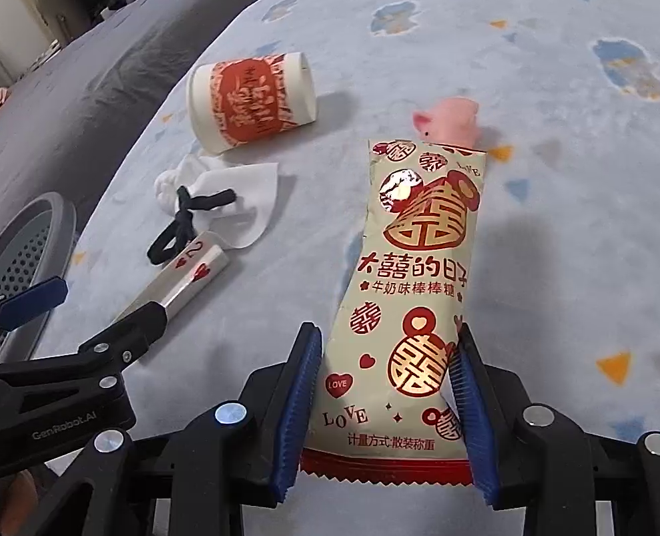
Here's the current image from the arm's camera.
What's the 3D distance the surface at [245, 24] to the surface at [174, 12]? 14.5 in
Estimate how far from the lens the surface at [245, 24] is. 19.4 in
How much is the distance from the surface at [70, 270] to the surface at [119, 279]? 3.3 in
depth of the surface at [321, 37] 14.8 in
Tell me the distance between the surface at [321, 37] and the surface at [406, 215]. 13.2 in
